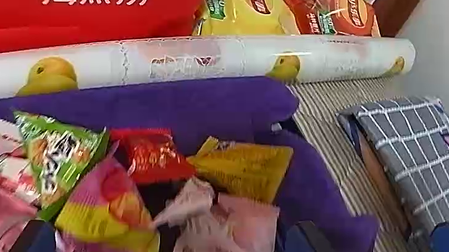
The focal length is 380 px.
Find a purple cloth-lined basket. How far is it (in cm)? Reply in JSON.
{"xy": [239, 99], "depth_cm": 37.2}
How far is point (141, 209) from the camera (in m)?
0.218
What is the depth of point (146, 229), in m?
0.211
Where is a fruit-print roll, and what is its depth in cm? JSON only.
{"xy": [79, 74], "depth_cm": 30.5}
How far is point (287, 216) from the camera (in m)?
0.321
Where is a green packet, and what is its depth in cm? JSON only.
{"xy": [60, 154], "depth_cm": 23.9}
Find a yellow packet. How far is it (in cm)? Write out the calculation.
Pixel: (243, 168)
Edge pixels: (194, 154), (284, 177)
Apparent span = √((284 − 194)² + (177 − 154)²) = 93 px
Physical span ≈ 7.6 cm
Distance from the camera = focal length × physical span / apparent span = 380 × 7.6 / 93 = 31.1 cm
